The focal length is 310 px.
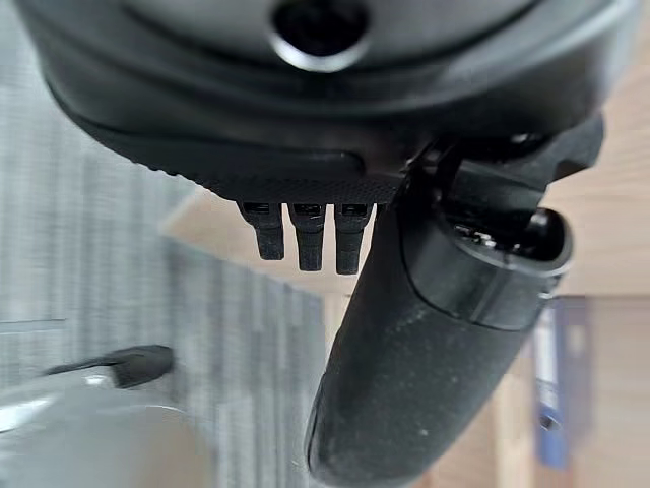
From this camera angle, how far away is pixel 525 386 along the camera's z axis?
505 mm

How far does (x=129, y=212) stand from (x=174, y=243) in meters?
0.087

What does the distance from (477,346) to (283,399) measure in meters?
0.753

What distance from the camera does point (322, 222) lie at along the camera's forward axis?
0.149 metres

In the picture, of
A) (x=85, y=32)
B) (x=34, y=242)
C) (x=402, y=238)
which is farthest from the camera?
(x=34, y=242)

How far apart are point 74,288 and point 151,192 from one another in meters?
0.198

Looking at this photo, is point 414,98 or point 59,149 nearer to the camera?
point 414,98

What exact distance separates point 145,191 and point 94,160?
3.36 inches

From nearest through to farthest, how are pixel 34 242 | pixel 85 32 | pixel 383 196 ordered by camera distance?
1. pixel 85 32
2. pixel 383 196
3. pixel 34 242

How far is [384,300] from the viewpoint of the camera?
2.50 inches

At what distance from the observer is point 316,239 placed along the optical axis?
16.8cm

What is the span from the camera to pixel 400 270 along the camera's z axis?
6.0 centimetres

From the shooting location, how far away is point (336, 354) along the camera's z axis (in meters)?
0.077

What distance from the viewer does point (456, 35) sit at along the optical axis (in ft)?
0.133

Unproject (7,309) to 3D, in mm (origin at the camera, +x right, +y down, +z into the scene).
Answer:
(-488, 78, 443)

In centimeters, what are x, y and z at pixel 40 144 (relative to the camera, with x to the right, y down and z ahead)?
(-46.8, -17.2, 47.4)

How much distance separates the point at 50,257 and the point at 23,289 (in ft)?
0.184

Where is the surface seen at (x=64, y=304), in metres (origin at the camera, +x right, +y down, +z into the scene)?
(-0.441, 0.077, 0.490)

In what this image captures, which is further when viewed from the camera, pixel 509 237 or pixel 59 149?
pixel 59 149

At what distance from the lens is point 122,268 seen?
0.537 m

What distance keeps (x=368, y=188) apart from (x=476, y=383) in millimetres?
52

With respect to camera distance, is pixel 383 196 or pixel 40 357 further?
pixel 40 357

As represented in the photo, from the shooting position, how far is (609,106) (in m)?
0.168
